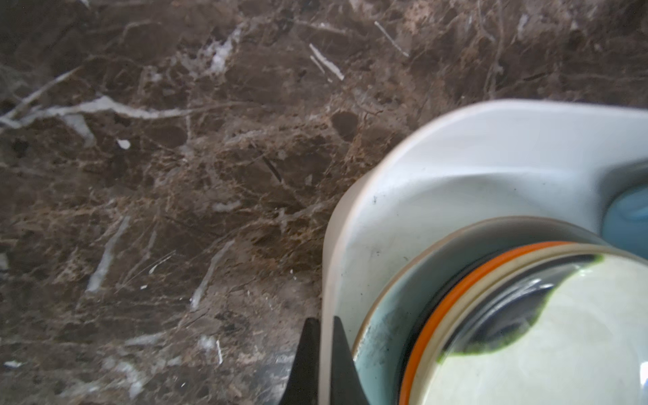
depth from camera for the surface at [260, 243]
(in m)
Roughly 0.130 m from the viewpoint.

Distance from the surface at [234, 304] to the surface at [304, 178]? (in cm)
Around 7.7 cm.

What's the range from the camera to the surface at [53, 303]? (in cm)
It's about 12.0 cm away.

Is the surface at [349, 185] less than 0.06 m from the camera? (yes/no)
No

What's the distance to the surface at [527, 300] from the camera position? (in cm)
Around 9.9 cm.

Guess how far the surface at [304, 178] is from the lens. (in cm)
Looks like 13.2 cm.

